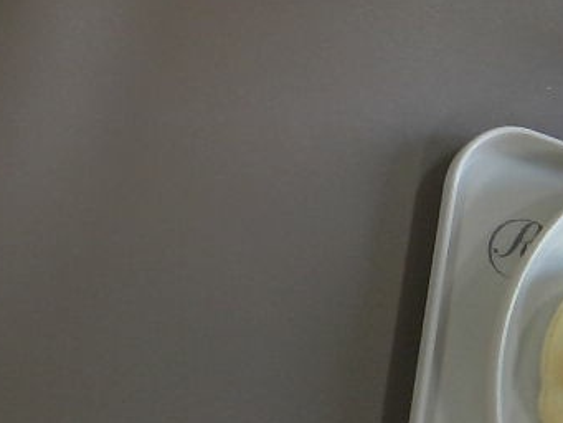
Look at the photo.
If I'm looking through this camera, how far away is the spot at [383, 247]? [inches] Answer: 11.4 in.
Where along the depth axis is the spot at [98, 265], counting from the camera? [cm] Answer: 25.1 cm.
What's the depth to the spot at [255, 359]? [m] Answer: 0.267 m.
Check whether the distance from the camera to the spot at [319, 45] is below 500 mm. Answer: Yes.
